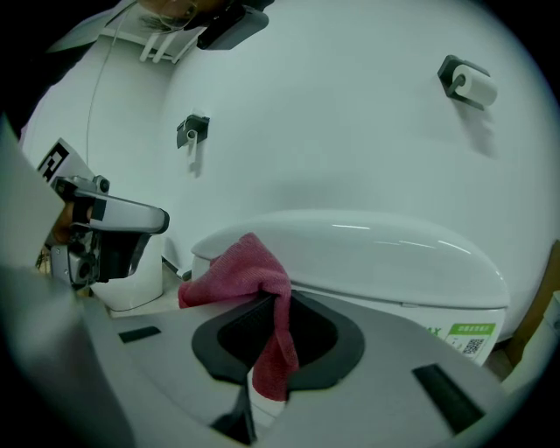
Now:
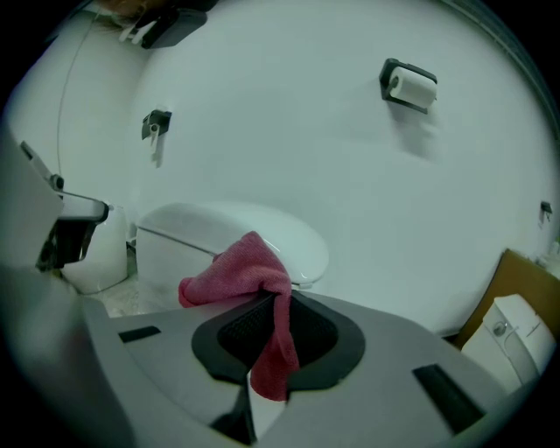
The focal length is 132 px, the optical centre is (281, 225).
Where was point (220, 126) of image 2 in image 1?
[277, 125]
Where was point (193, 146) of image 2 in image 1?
[242, 150]
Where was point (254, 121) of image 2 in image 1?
[321, 116]
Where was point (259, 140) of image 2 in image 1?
[333, 138]
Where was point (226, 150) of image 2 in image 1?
[289, 152]
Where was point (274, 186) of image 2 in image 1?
[358, 191]
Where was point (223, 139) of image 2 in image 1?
[283, 139]
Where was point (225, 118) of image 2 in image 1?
[282, 116]
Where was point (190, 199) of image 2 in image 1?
[241, 211]
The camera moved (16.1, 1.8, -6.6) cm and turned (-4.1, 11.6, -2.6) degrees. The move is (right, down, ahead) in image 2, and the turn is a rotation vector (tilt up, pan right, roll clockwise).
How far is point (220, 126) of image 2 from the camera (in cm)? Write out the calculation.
In image 1: (277, 125)
Lens distortion: too large to triangulate
Depth: about 40.8 cm
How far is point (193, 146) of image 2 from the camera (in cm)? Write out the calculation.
In image 1: (242, 150)
Lens distortion: too large to triangulate
Depth: about 46.2 cm
